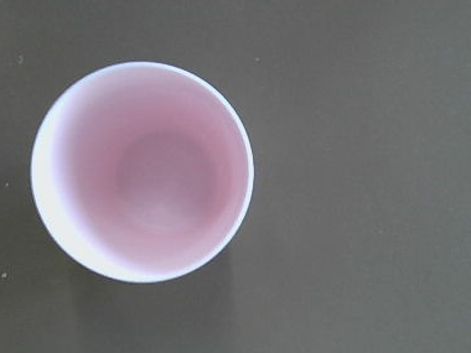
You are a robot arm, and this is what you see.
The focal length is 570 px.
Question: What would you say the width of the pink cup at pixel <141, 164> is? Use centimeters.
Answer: 8

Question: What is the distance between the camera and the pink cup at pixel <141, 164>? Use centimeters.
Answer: 28

